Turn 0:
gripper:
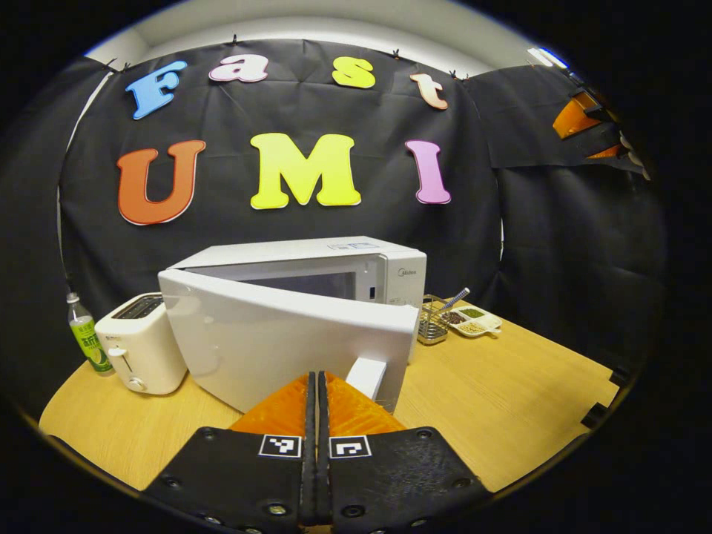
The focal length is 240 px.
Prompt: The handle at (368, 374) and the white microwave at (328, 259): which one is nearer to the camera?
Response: handle

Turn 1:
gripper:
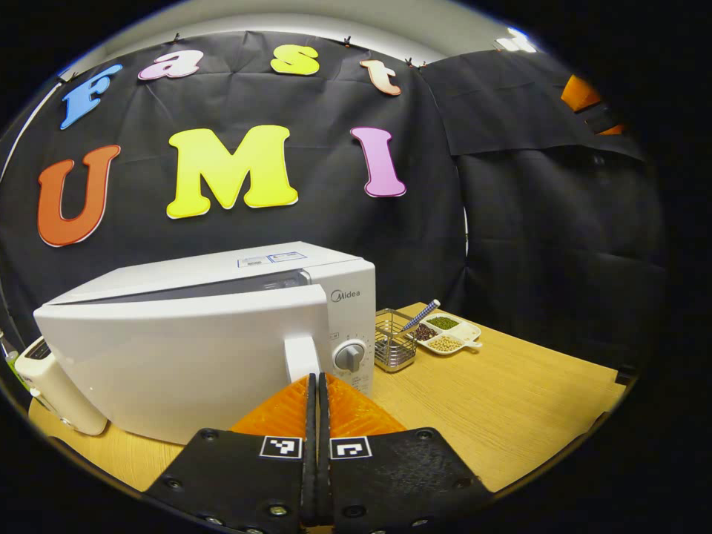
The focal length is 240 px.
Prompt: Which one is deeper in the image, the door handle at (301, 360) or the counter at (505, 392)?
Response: counter

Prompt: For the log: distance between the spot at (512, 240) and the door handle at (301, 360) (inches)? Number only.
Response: 36.8

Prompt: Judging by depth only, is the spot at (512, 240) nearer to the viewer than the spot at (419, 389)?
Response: no

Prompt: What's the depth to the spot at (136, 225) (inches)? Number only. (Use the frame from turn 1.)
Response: 14.8

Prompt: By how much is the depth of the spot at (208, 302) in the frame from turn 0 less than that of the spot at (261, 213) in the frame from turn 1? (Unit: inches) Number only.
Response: 14.8

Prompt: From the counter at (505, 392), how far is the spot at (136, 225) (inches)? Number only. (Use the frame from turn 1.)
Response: 33.9

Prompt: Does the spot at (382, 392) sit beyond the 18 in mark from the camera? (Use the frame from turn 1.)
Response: no

